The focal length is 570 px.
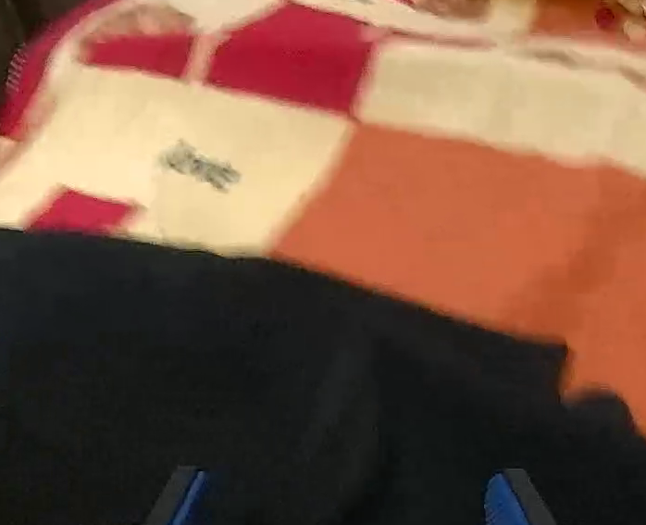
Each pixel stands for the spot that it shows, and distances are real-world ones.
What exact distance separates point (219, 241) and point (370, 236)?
7.3 centimetres

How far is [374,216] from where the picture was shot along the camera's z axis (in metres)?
0.259

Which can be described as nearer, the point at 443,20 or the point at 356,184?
the point at 356,184

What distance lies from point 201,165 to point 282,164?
0.168 ft

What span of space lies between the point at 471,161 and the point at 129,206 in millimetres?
185

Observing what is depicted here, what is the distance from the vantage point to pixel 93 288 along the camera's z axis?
215 mm

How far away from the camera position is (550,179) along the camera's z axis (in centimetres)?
23.6

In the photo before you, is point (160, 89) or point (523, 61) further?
point (160, 89)

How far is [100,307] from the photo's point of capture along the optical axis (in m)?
0.206

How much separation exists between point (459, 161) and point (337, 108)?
81mm

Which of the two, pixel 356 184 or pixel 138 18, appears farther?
pixel 138 18

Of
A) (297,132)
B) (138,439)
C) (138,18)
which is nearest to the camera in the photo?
(138,439)

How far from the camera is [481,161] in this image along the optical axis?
25.5 centimetres

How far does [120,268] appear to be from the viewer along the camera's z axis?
0.220 meters

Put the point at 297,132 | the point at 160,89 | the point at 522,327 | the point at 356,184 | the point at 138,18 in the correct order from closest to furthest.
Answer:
the point at 522,327 → the point at 356,184 → the point at 297,132 → the point at 160,89 → the point at 138,18

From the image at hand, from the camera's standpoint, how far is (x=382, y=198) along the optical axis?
264mm

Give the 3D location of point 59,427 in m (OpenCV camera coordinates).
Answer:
(-0.090, 0.054, 0.174)

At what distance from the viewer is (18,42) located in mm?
2196

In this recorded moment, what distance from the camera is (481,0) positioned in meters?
0.653

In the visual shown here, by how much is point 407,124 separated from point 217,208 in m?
0.106

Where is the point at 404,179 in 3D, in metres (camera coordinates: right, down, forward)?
(0.038, -0.040, 0.266)

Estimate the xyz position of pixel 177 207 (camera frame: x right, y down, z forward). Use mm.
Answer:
(-78, -30, 297)

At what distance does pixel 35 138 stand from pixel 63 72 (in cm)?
25.0
